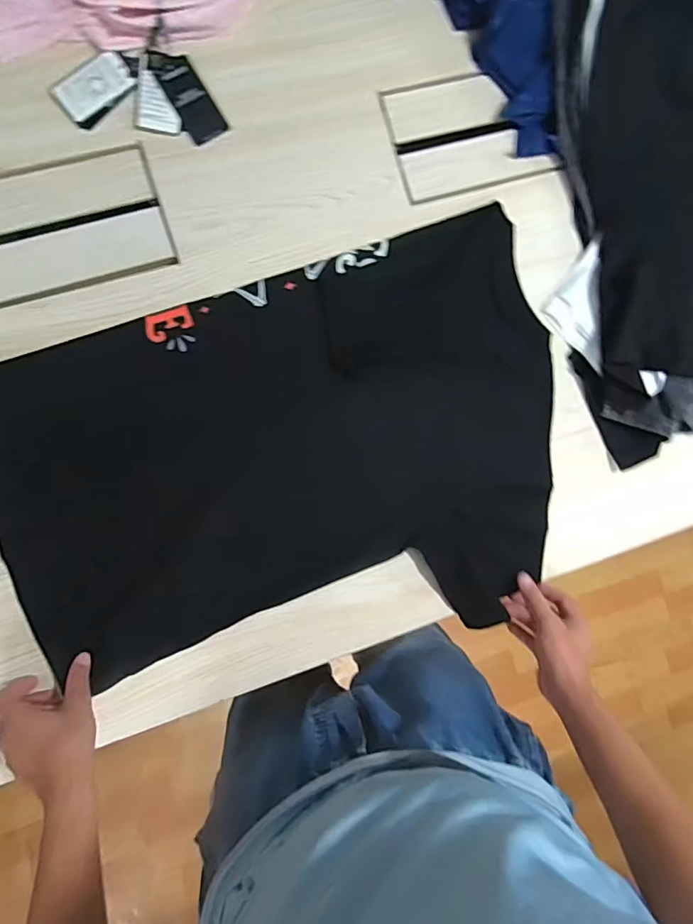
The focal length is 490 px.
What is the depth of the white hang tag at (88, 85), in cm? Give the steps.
Edges: (63, 111), (126, 63)
Actual size ~ 9.4 cm
Size in the image = sqrt((126 - 63)**2 + (111 - 63)**2) = 79 px
Distance = focal length * actual size / size in the image = 490 * 9.4 / 79 = 58.3 cm
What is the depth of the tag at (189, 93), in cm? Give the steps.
Edges: (153, 51), (209, 142)
Actual size ~ 13.0 cm
Size in the image = sqrt((209 - 153)**2 + (142 - 51)**2) = 107 px
Distance = focal length * actual size / size in the image = 490 * 13.0 / 107 = 59.5 cm
